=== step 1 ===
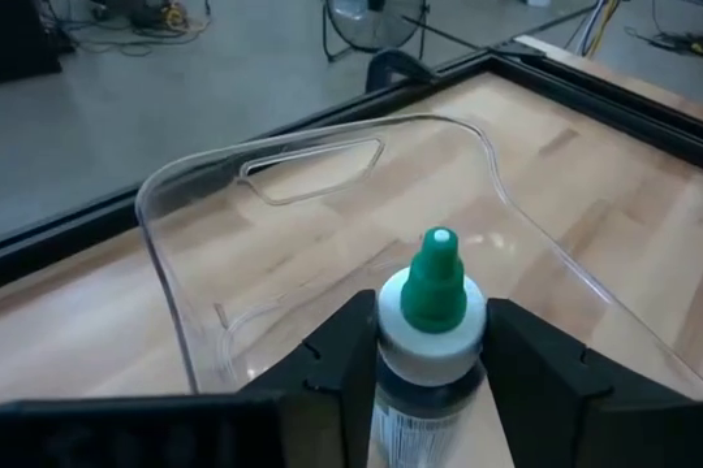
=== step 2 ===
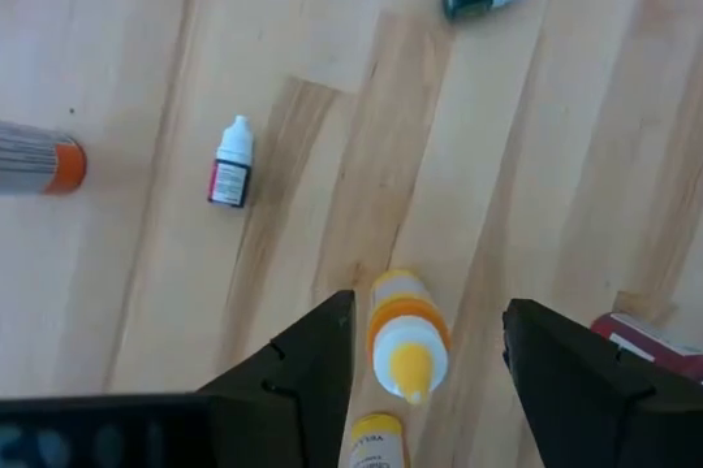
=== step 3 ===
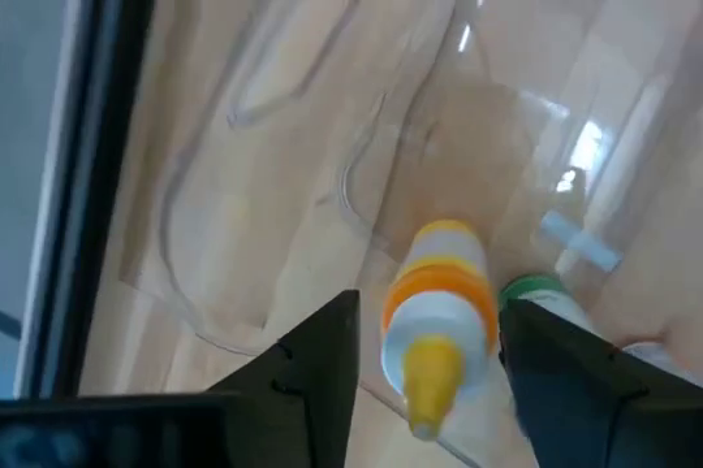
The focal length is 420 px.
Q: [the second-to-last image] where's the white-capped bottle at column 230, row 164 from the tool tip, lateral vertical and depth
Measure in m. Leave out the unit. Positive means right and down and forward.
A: [-0.096, -0.017, +0.120]
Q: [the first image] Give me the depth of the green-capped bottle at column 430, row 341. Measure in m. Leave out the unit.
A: 0.100
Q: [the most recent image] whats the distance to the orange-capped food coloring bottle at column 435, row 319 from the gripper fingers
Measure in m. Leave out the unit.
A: 0.003
